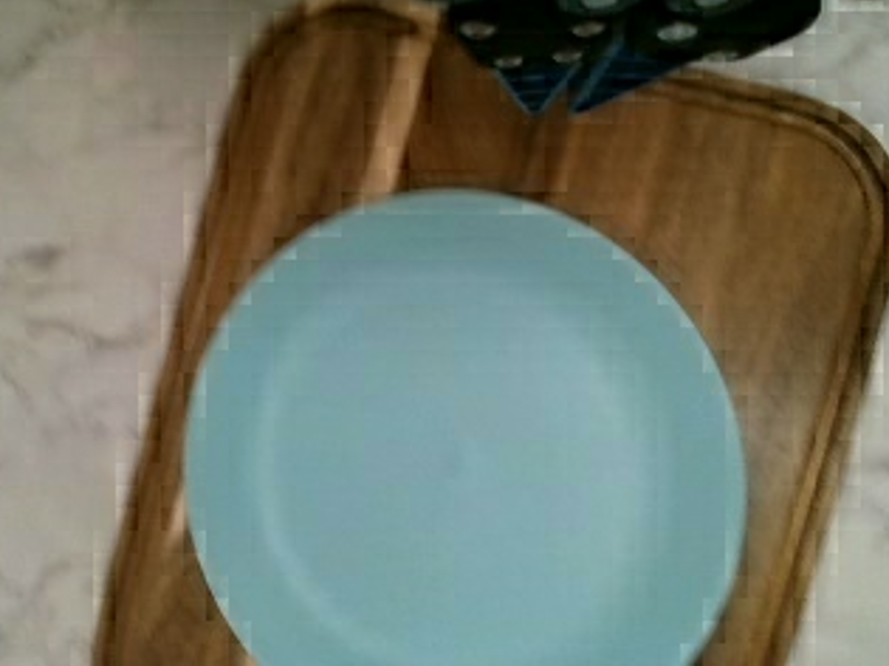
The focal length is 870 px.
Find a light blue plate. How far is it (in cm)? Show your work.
Position in the image: (464, 475)
Edges: (190, 428), (738, 428)
Span in the image = 738 - 190 = 548 px
Real span ≈ 25.0 cm
Distance from the camera = focal length * real span / span in the image = 870 * 25.0 / 548 = 39.7 cm
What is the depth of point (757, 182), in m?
0.393
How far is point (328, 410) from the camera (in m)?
0.422
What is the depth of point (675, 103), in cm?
39.9
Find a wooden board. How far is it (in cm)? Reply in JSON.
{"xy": [729, 179], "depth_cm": 39.5}
